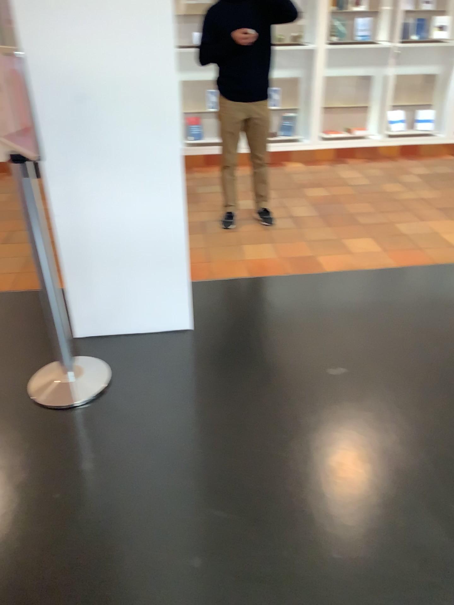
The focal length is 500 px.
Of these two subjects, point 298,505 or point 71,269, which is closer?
point 298,505

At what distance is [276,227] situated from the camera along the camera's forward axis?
3908 millimetres

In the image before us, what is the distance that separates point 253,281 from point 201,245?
26.2 inches

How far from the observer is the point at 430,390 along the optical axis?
2215 millimetres

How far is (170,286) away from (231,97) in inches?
63.8

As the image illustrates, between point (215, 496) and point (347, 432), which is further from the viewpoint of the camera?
point (347, 432)

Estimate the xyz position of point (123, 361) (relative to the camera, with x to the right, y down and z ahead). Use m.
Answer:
(-0.50, 0.32, 2.43)

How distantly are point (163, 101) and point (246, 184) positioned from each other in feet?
8.75

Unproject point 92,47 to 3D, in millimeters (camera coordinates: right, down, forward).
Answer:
(-524, -975, 1961)

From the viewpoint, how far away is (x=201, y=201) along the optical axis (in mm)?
4555

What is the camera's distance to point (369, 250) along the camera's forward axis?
11.5 feet

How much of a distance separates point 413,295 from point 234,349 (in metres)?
1.19

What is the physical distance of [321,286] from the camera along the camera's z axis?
306 cm

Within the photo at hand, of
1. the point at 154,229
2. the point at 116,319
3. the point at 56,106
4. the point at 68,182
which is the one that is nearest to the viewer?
the point at 56,106

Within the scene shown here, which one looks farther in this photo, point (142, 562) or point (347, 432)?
point (347, 432)

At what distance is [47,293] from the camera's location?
198 centimetres

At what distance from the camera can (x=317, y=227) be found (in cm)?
390

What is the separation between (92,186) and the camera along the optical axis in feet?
7.32

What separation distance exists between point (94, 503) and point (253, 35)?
9.46 feet

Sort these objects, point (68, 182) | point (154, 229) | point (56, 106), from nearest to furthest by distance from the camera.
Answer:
point (56, 106) < point (68, 182) < point (154, 229)

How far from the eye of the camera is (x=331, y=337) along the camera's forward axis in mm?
2574

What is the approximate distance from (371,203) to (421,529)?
10.6 ft

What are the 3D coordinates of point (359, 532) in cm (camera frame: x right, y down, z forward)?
(43, 76, 160)
